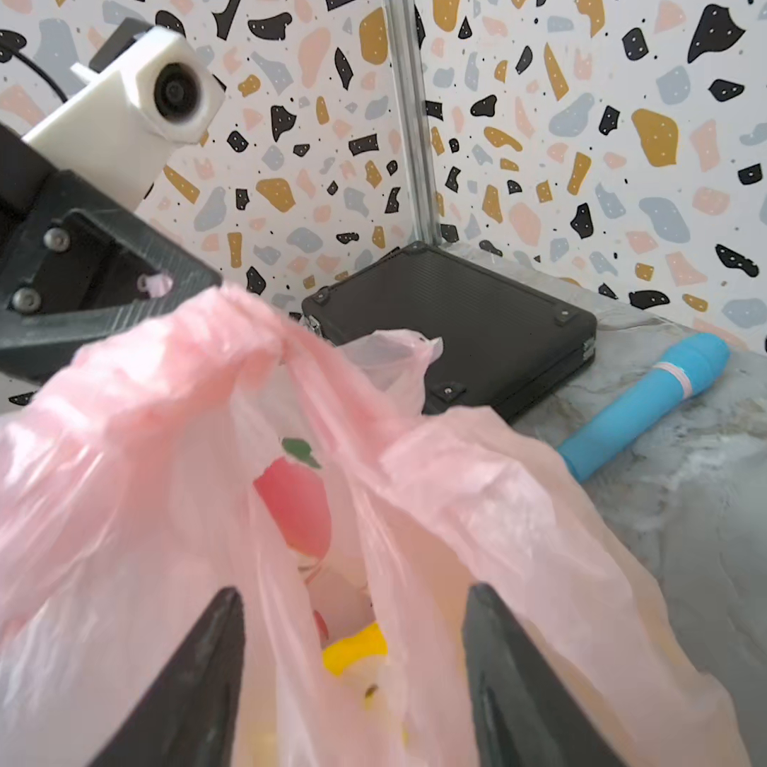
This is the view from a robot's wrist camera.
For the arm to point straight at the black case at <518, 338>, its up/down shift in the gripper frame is 12.1 cm down.
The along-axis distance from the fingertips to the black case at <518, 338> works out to 36.2 cm.
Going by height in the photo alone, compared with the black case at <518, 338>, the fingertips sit lower.
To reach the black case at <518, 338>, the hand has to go right.
